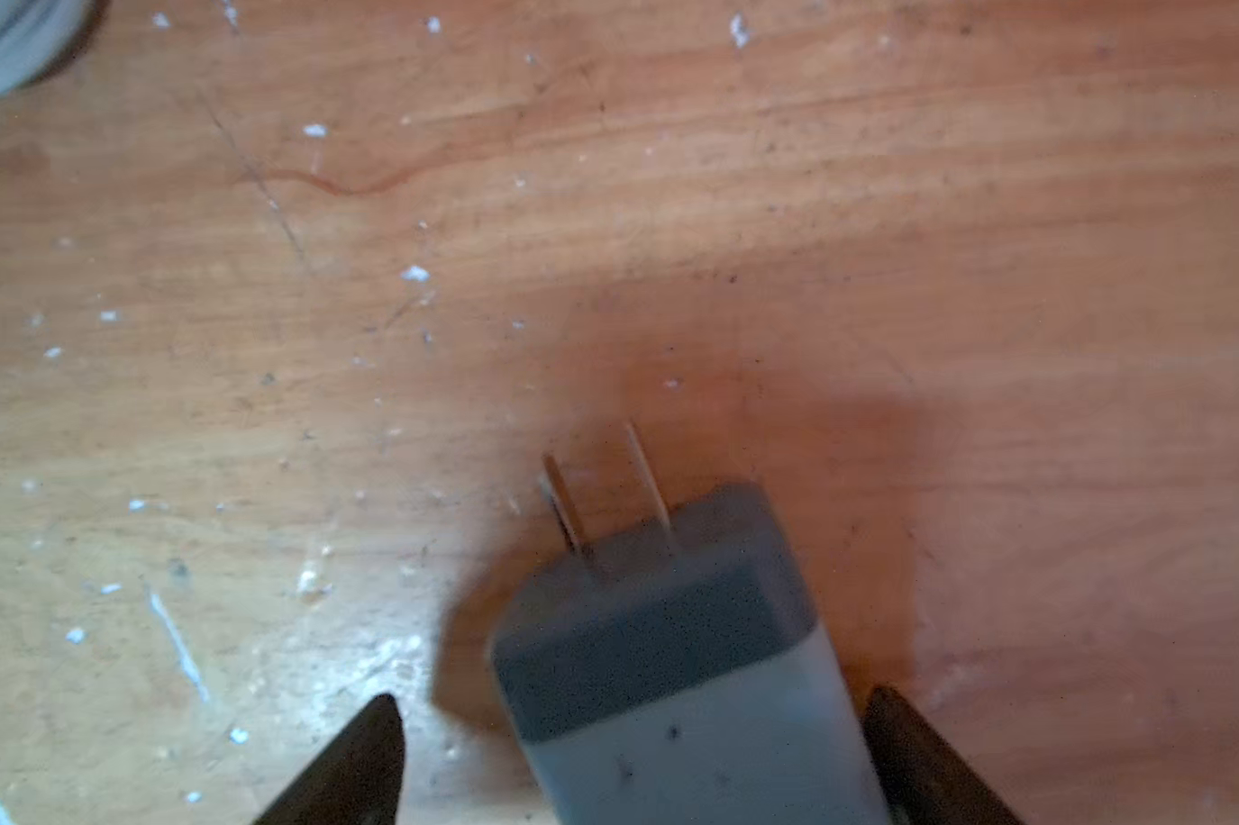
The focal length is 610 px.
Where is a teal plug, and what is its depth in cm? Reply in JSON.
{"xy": [681, 751], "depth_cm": 7.3}
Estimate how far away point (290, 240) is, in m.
0.102
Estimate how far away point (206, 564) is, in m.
0.108
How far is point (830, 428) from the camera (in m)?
0.097
